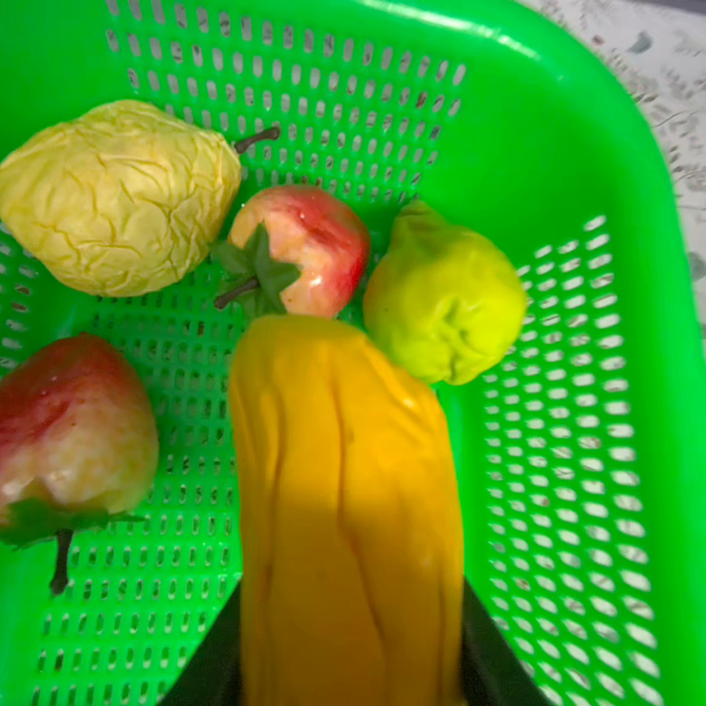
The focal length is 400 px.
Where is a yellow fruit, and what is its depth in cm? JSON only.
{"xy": [351, 530], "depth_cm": 6.3}
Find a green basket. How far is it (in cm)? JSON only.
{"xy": [449, 101], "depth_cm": 16.1}
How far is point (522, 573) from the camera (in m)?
0.165
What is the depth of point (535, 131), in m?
0.156
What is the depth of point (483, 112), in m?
0.161
